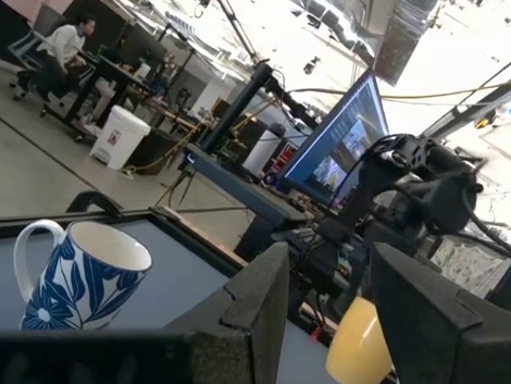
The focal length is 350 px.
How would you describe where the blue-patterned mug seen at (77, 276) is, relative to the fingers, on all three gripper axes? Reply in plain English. Roughly 7.5 inches to the left, 4.0 inches down and 5.8 inches forward.
